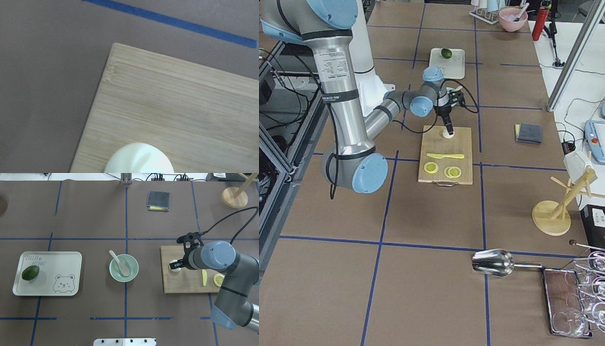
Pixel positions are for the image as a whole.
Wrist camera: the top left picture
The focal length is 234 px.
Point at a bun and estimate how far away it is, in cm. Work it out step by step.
Location: (139, 168)
Opposite edges: (106, 165), (171, 165)
Size in the image = 171 - 106 = 65 px
True size: about 5.3 cm
Distance from the camera = focal length * true size / size in the image = 234 * 5.3 / 65 = 19.1 cm
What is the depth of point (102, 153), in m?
0.21
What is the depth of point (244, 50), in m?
0.25
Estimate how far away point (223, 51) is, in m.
0.25
